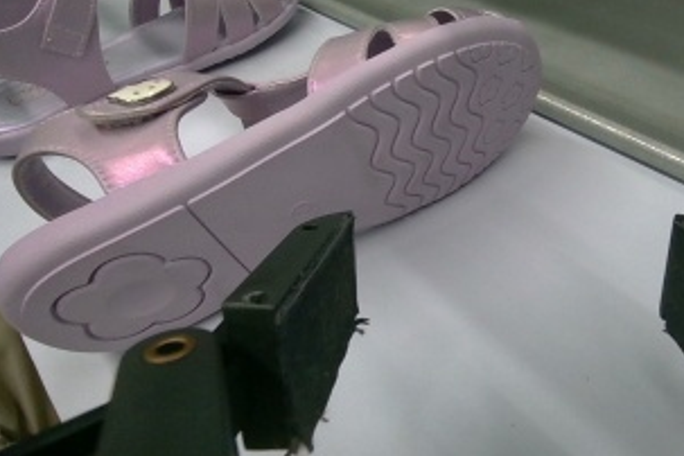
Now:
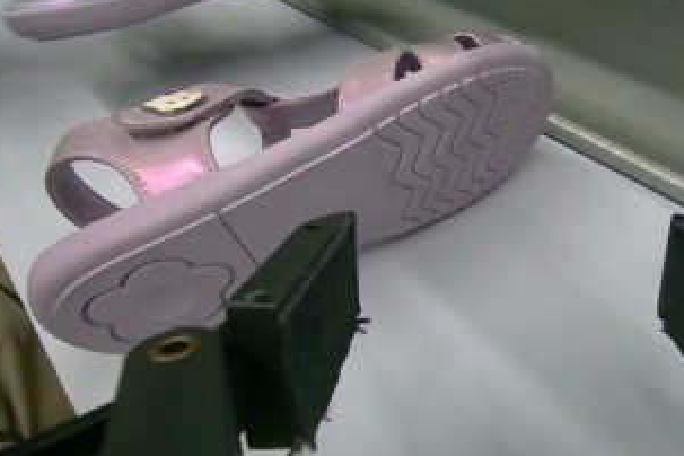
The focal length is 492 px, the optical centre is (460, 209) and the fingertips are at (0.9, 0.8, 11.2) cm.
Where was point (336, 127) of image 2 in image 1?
[306, 110]
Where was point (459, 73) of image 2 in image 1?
[434, 49]
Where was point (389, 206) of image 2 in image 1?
[370, 192]
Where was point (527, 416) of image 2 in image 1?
[524, 408]
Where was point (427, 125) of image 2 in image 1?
[403, 105]
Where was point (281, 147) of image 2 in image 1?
[248, 134]
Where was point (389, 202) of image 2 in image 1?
[369, 187]
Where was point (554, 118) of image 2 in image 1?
[544, 96]
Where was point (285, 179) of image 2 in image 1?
[255, 166]
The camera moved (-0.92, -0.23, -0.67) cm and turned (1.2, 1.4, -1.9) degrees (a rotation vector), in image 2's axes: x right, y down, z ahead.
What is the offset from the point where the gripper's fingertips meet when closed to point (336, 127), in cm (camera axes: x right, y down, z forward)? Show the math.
In image 1: (306, 110)
Lens distortion: small
Corrected for the turn = (306, 110) rotated by (-1.2, -1.4, 1.9) degrees = (297, 115)
Shift in x = 297 - 336 = -39 px
Pixels from centre = 297 - 460 = -163 px
Depth = (focal length × move right - pixels from centre × move ahead) / shift = (492 × (-0.92) - (-163) × (-0.67)) / (-39) = (-452.64 - 109.21) / (-39) = -561.85 / (-39) = 14.4 cm
Right of the camera = (x - centre x) × depth / focal length = (336 - 460) × 14.4 / 492 = -3.6 cm
Down from the camera = (y - centre y) × depth / focal length = (127 - 209) × 14.4 / 492 = -2.4 cm
Offset = (right, down, depth) - fingertips = (-3.6, -2.4, 14.4) - (0.9, 0.8, 11.2) = (-4.5, -3.2, 3.2) cm
Between the fingers? no
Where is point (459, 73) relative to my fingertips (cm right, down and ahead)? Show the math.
In image 1: (434, 49)
Lens distortion: small
Corrected for the turn = (434, 49) rotated by (-1.2, -1.4, 1.9) degrees = (427, 59)
Shift in x = 427 - 459 = -32 px
Pixels from centre = 427 - 460 = -33 px
Depth = (focal length × move right - pixels from centre × move ahead) / shift = (492 × (-0.92) - (-33) × (-0.67)) / (-32) = (-452.64 - 22.11) / (-32) = -474.75 / (-32) = 14.8 cm
Right of the camera = (x - centre x) × depth / focal length = (459 - 460) × 14.8 / 492 = 0.0 cm
Down from the camera = (y - centre y) × depth / focal length = (73 - 209) × 14.8 / 492 = -4.1 cm
Offset = (right, down, depth) - fingertips = (0.0, -4.1, 14.8) - (0.9, 0.8, 11.2) = (-0.9, -4.9, 3.6) cm
Between the fingers? no
